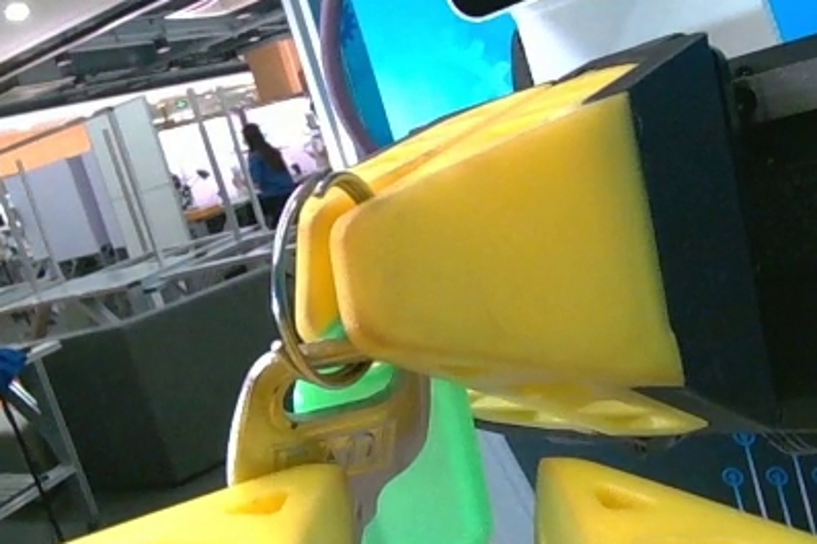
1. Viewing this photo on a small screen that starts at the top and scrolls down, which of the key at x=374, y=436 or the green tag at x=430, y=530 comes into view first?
the key
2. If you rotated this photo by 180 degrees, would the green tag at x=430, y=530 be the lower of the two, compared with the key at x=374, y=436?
no
